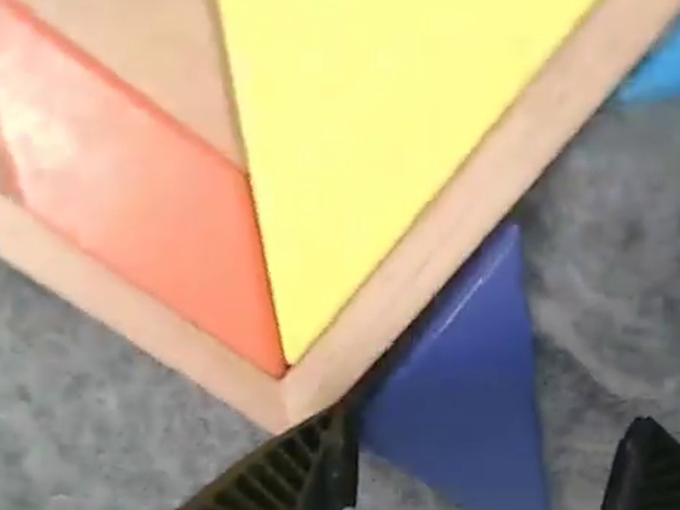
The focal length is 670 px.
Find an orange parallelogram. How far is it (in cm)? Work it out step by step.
Position in the image: (123, 172)
Edge pixels: (65, 236), (159, 109)
Apparent size = √((159 - 65)² + (236 - 109)²) = 158 px
Real size ≈ 2.5 cm
Depth = focal length · real size / apparent size = 670 · 2.5 / 158 = 10.6 cm
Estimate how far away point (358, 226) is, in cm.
10.5
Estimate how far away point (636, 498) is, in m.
0.098
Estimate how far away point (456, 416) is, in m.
0.120
